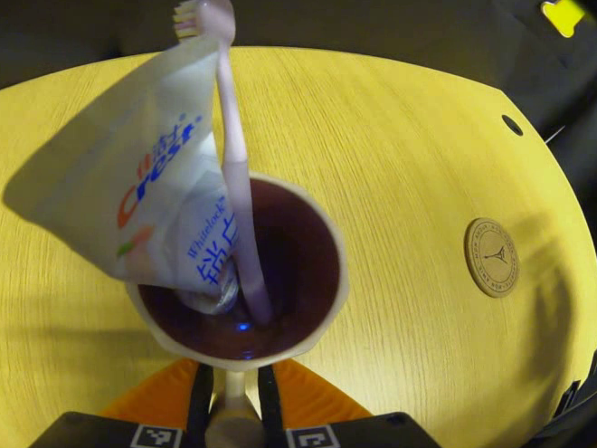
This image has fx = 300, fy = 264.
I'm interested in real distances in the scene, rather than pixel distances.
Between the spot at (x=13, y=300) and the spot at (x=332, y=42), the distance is 46.7 cm.
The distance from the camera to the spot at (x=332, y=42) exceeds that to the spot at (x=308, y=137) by 5.7 cm.
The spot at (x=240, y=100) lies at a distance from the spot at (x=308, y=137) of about 8.2 cm.
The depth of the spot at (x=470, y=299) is 23.2 cm.
